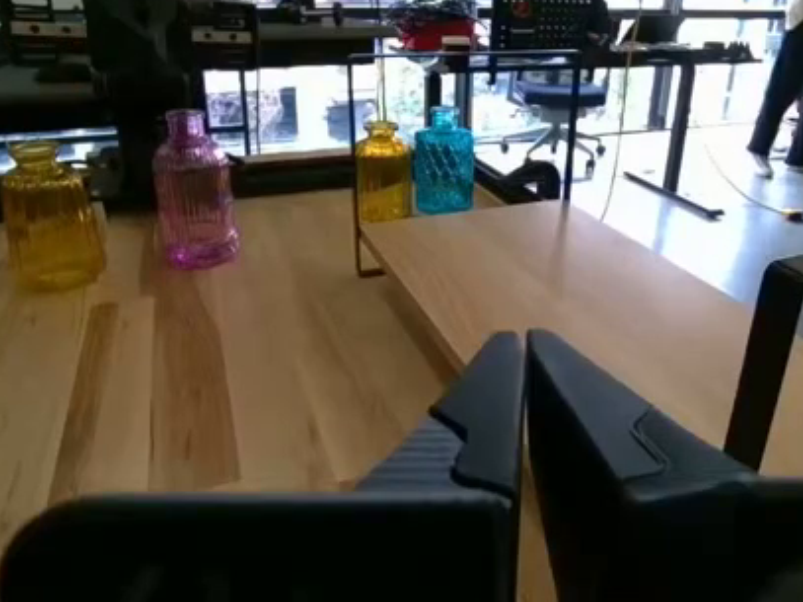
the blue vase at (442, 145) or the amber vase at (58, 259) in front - the amber vase
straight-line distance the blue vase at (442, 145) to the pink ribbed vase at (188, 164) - 0.260 m
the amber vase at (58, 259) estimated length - 0.113 m
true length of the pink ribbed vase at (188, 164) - 0.131 m
